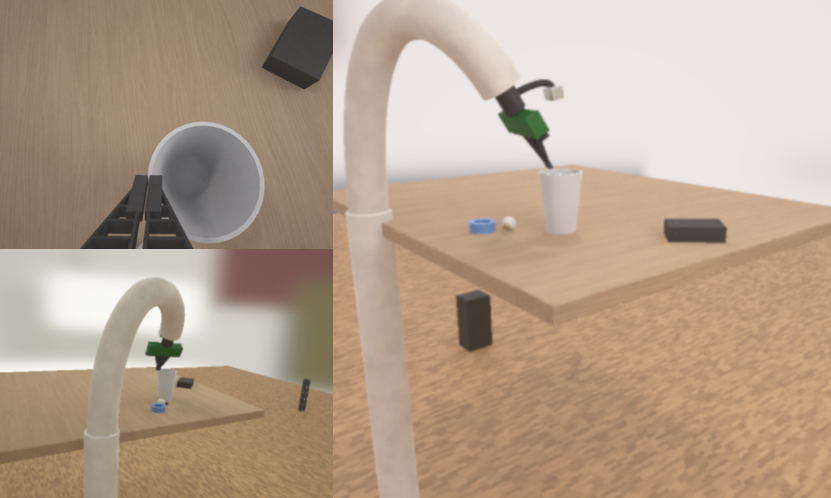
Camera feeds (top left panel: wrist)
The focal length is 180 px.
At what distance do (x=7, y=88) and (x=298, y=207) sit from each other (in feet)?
1.438

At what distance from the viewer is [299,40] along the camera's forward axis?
247 millimetres

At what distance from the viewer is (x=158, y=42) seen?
284mm

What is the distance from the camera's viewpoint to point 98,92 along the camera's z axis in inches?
10.37

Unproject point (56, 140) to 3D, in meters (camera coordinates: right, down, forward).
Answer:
(-0.153, 0.023, 0.246)

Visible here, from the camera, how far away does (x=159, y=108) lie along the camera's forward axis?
25.5cm

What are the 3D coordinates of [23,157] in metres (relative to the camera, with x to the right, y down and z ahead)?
(-0.195, 0.046, 0.240)

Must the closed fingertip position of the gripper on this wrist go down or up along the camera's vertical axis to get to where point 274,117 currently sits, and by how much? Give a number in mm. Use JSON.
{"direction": "up", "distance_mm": 47}

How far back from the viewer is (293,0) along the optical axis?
301mm

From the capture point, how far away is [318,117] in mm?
248

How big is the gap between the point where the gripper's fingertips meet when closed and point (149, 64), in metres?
0.203

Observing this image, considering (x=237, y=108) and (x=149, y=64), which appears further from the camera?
(x=149, y=64)

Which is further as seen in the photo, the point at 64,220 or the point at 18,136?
the point at 18,136

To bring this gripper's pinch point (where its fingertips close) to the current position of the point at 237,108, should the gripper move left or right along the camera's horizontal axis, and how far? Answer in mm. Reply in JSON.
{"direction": "right", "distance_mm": 114}

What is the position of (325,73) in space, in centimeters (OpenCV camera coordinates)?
(24.0, -7.7, 26.5)

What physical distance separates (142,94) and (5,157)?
0.677ft

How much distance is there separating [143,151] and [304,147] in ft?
0.711

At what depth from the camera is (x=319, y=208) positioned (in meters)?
0.218

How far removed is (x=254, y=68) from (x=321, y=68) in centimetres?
8.1

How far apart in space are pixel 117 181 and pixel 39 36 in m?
0.271

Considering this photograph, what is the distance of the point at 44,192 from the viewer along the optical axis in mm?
228

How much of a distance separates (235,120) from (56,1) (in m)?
0.363

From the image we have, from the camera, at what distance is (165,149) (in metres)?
0.143

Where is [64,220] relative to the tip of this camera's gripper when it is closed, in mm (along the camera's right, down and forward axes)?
(-115, 83, 100)

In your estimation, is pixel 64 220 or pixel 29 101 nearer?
pixel 64 220
